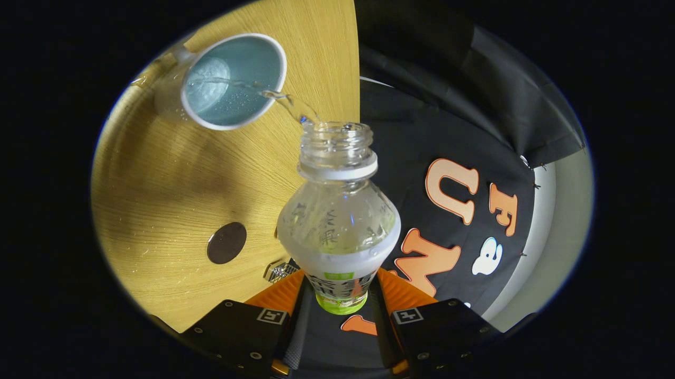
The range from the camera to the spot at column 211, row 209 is 22.3cm.
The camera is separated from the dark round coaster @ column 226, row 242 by 27.7cm.
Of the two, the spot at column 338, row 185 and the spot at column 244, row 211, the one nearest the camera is the spot at column 338, row 185.
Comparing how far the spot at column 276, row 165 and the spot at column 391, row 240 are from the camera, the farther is the spot at column 276, row 165.
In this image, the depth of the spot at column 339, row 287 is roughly 8.8cm.
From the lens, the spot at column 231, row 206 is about 26.7cm away.
